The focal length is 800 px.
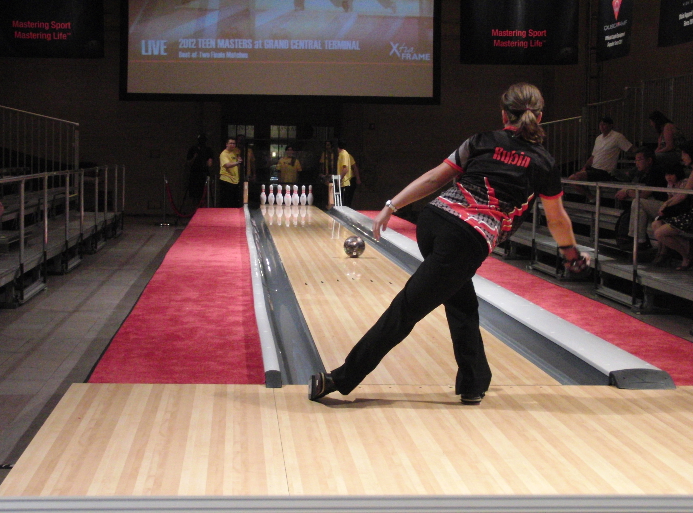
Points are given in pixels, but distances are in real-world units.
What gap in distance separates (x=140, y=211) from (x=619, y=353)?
1207cm

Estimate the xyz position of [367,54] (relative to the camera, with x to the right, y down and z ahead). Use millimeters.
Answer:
(283, -2755, 10898)

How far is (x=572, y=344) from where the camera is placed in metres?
3.43

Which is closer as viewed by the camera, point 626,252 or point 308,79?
point 626,252

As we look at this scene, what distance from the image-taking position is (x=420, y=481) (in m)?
2.05

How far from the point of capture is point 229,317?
15.5 feet

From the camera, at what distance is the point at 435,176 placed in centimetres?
261

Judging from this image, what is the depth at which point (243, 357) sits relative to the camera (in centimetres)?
383

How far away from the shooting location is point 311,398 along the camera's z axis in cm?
275

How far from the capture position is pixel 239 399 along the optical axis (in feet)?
8.97

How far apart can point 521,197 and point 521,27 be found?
7.78m

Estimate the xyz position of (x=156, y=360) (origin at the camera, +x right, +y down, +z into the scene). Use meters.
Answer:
(-0.87, 0.48, 3.69)

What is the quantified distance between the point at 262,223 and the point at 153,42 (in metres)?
3.04

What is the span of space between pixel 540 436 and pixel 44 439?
1457 millimetres

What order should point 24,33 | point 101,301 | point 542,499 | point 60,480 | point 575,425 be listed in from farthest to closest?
point 24,33
point 101,301
point 575,425
point 60,480
point 542,499

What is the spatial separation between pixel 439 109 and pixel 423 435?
1258 cm

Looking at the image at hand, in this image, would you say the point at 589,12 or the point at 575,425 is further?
the point at 589,12

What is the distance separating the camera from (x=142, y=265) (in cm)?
788

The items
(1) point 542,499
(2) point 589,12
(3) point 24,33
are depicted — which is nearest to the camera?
(1) point 542,499

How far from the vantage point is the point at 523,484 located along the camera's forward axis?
6.72 feet

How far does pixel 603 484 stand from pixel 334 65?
9.47 metres

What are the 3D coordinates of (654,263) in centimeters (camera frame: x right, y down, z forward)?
(221, 5, 575)

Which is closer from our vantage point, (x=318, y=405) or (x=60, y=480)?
(x=60, y=480)
